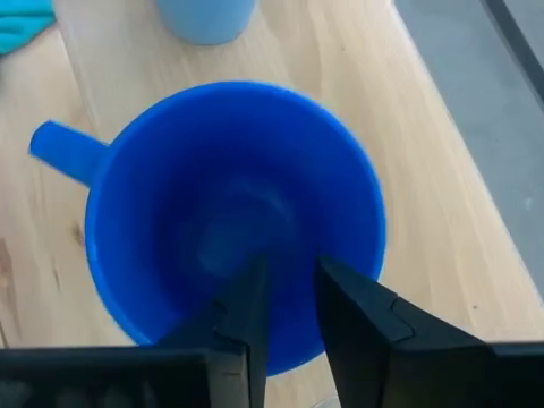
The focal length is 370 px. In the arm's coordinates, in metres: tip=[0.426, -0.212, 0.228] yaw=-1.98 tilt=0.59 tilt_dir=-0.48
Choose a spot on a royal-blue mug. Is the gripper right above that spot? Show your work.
Royal-blue mug: at (234, 215)
Where the gripper would land: (276, 276)
Gap right in the picture ≈ -0.022 m
Gap up in the picture ≈ 0.023 m
Picture right, in the arm's axes = (cos(yaw), sin(yaw)) = (cos(-1.98), sin(-1.98)) = (-0.398, -0.917)
Picture up, in the arm's axes = (-sin(yaw), cos(yaw)) = (0.917, -0.398)
Move = gap right · picture right + gap up · picture up = -0.022 · (-0.398, -0.917) + 0.023 · (0.917, -0.398) = (0.030, 0.011) m
Goal = tip + move = (0.426, -0.212) + (0.030, 0.011) = (0.456, -0.201) m
Length of the move = √(0.030² + 0.011²) = 0.032 m
Lined up (within 0.02 m)? 0.032 ≥ 0.02, so no
